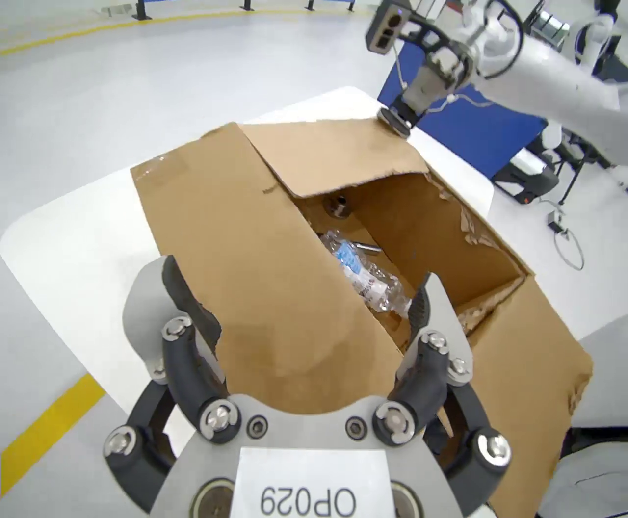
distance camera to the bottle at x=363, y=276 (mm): 339
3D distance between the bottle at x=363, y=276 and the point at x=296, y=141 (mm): 199
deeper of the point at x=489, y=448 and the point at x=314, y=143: point at x=314, y=143
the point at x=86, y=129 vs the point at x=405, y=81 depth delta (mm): 252
